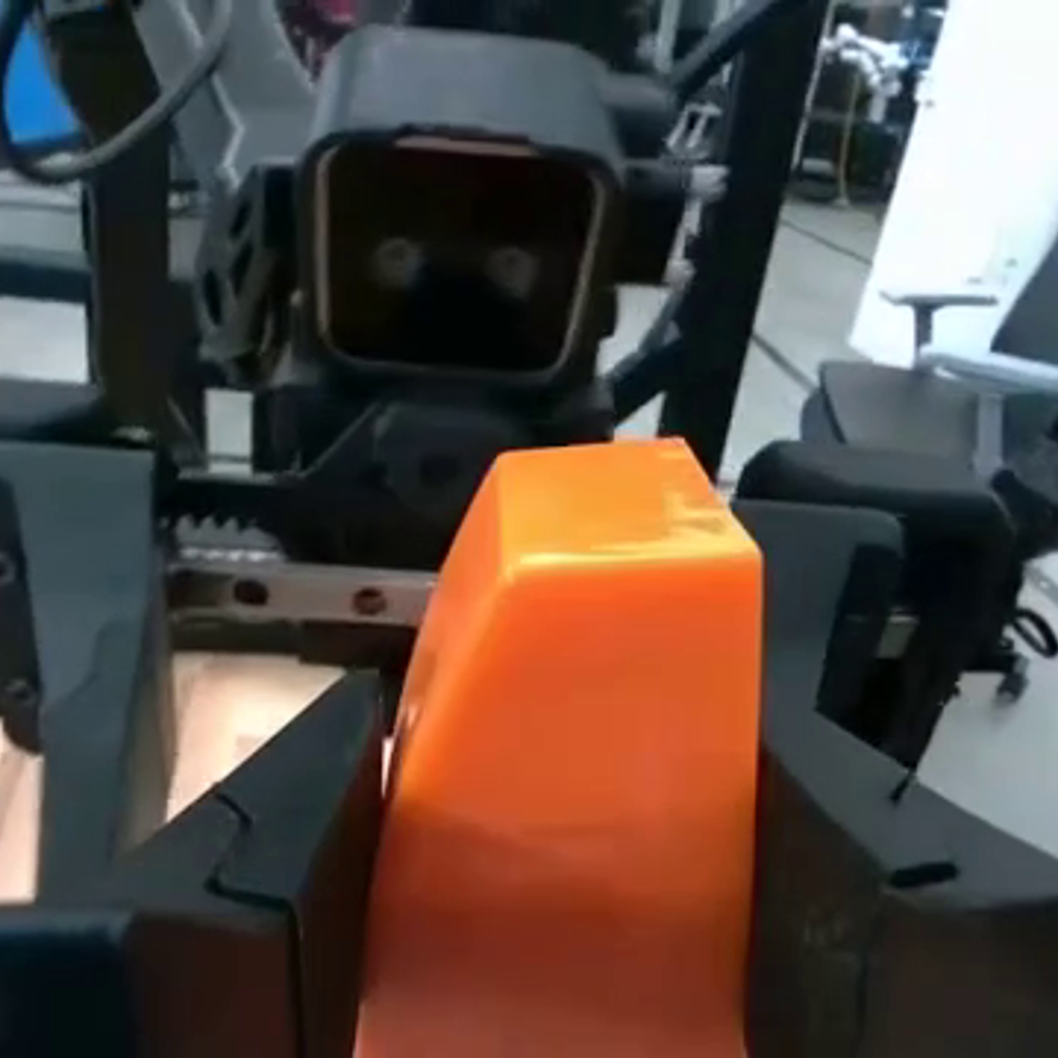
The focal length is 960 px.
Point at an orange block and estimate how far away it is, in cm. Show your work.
Pixel: (559, 912)
Edges: (398, 742), (756, 762)
Size in the image = sqrt((756 - 398)**2 + (762 - 742)**2) = 359 px
Actual size ~ 3.0 cm
Depth = focal length * actual size / size in the image = 960 * 3.0 / 359 = 8.0 cm
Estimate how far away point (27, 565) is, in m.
0.14
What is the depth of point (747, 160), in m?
0.51
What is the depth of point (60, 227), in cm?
109.8
